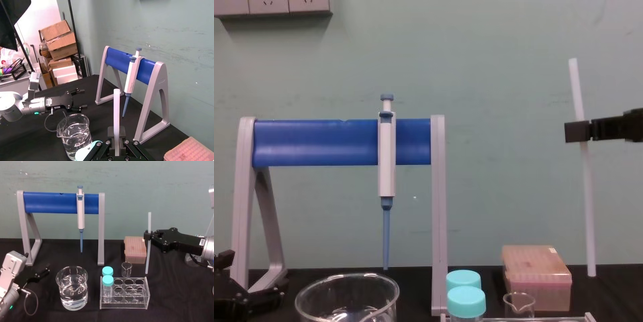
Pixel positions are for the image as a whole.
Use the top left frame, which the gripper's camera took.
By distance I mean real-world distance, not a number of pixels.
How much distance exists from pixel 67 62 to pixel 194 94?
1.527 meters

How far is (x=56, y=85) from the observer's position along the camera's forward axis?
206.4cm

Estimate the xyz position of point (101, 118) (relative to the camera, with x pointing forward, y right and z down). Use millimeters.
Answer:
(566, -29, 154)

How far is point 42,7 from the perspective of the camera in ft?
6.958

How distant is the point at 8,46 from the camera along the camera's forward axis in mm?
1097

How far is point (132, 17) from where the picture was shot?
864 millimetres

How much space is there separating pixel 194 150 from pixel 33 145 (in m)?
0.518

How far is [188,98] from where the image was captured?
0.709m

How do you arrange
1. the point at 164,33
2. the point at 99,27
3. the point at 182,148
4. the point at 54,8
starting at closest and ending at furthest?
the point at 182,148
the point at 164,33
the point at 99,27
the point at 54,8

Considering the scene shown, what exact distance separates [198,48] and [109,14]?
0.737 metres

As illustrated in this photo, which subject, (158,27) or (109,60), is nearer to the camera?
(109,60)

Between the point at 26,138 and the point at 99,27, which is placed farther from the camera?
the point at 99,27

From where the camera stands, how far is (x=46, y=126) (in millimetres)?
545

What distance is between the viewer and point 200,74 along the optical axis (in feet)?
2.022

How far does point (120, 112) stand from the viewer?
23.27 inches

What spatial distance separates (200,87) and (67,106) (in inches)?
24.49

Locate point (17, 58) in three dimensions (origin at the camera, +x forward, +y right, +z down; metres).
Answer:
(1.260, -0.873, -0.232)

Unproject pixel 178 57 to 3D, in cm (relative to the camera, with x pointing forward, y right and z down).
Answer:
(68.2, 36.6, -13.2)

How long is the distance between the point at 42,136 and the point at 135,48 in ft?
2.525

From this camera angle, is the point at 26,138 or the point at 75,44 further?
the point at 75,44

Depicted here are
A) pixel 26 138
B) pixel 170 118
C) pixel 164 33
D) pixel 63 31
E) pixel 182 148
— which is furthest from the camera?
pixel 63 31

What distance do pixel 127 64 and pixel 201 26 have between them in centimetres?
38.3

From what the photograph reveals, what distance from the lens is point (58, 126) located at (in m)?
0.383
